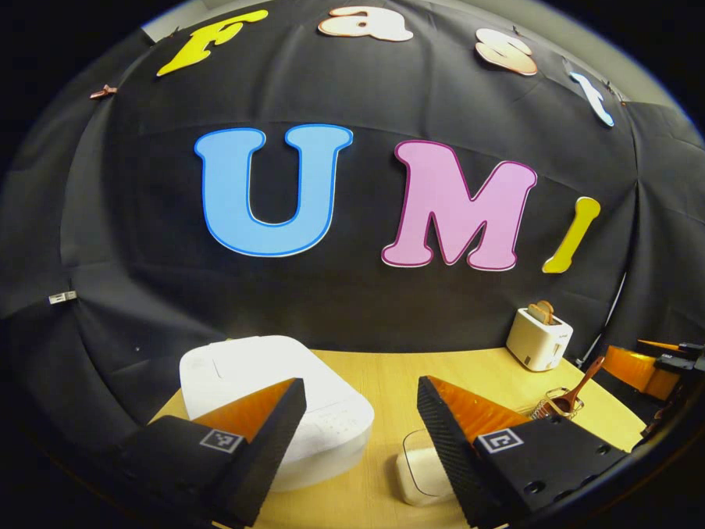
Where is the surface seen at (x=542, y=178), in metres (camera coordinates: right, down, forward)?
(0.436, -0.230, 0.421)

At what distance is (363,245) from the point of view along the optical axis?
51.2 cm

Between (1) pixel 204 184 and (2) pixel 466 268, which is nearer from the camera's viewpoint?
(1) pixel 204 184

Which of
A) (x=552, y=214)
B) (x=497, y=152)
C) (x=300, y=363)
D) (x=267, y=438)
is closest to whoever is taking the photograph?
(x=267, y=438)

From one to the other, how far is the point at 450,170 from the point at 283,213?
13.54 inches

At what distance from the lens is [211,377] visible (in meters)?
0.28

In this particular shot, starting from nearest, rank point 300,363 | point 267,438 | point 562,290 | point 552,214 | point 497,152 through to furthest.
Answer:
point 267,438 → point 300,363 → point 497,152 → point 552,214 → point 562,290

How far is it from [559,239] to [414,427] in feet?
2.05

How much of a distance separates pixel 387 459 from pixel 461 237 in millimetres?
520

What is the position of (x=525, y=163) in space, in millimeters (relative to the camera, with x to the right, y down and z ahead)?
(374, -255, 410)

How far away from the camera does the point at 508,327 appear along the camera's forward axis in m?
0.65

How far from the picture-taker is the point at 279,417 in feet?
0.31

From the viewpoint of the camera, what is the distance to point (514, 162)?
0.41 metres

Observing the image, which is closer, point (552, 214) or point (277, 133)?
point (277, 133)

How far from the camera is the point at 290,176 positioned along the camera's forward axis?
0.45 m

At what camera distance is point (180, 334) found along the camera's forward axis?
0.61 m

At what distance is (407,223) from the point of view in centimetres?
48.6

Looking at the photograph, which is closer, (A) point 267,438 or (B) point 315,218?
(A) point 267,438

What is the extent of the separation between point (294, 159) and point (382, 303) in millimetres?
411

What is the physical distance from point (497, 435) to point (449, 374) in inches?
24.89

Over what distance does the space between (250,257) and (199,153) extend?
291 millimetres

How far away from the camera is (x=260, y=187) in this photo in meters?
0.45

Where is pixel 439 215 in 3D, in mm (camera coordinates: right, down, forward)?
(175, -113, 472)
